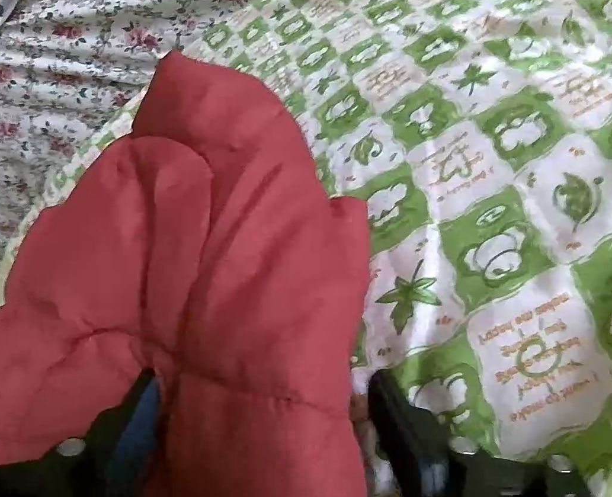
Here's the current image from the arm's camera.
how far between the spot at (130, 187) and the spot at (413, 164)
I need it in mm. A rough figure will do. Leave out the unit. 131
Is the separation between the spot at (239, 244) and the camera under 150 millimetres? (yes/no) Yes
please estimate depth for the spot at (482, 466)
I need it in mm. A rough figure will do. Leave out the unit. 65
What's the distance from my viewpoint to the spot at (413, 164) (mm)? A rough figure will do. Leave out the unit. 170
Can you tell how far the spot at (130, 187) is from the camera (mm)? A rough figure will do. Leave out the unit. 142
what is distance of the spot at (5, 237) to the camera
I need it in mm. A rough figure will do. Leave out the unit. 597
